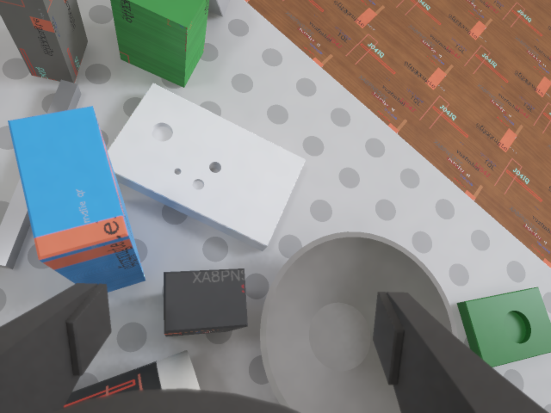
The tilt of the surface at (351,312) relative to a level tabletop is 1 degree.
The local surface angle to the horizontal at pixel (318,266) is 46 degrees.
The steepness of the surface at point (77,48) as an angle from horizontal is 90 degrees.
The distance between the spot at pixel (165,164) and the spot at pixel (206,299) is 11 cm.
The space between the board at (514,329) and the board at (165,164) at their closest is 13 cm.
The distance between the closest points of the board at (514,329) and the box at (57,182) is 20 cm.
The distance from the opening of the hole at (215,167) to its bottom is 1 cm.
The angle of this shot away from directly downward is 23 degrees.
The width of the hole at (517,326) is 2 cm.
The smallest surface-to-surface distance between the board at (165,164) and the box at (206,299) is 3 cm.
